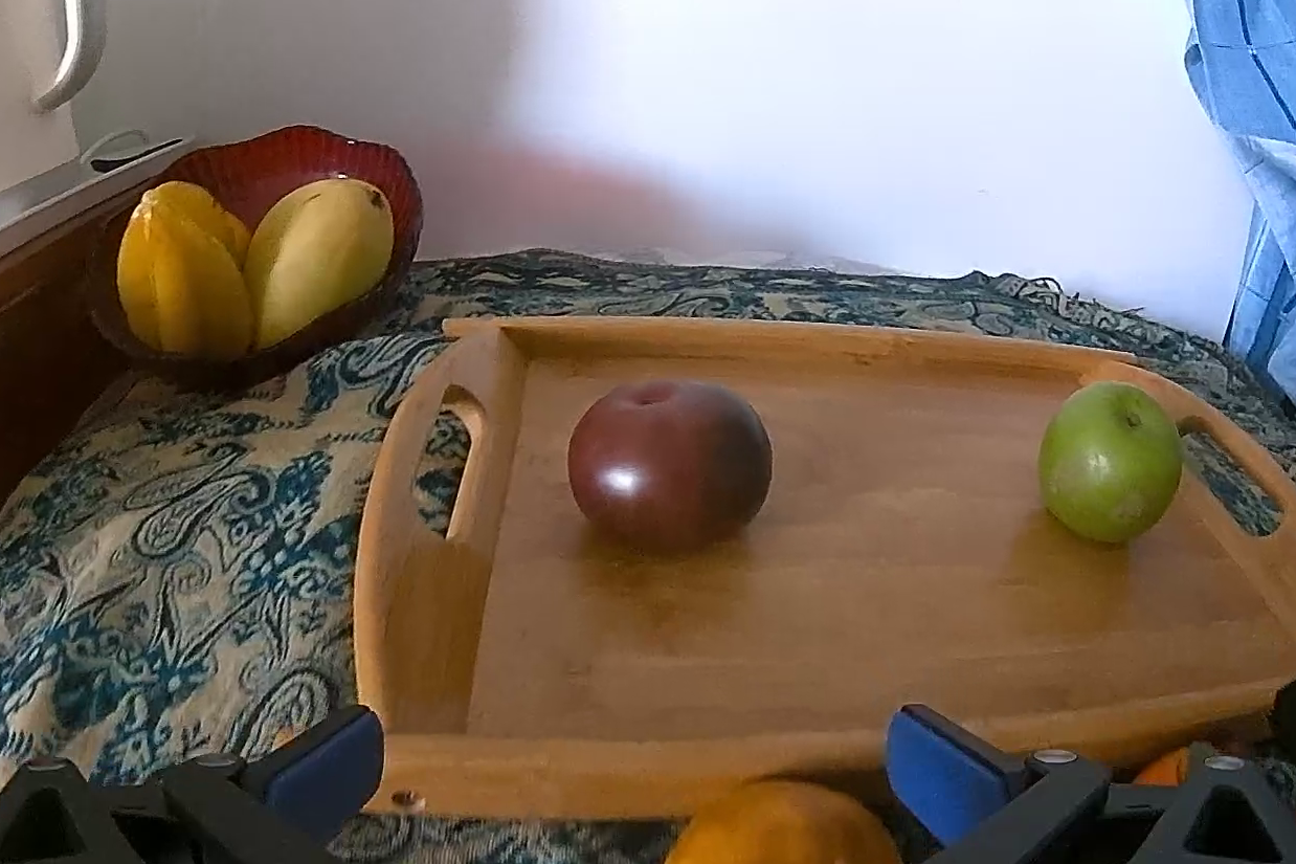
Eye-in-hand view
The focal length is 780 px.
Q: The dark red apple seen at 670,463 less wide than 3 cm?
A: No
Q: What's the 3D distance the dark red apple seen at 670,463 to the wooden tray seen at 536,671? I need it in centimetres.
A: 7.3 cm
Q: Which object has the greater depth, the dark red apple seen at 670,463 or the large orange seen at 775,850?
A: The dark red apple
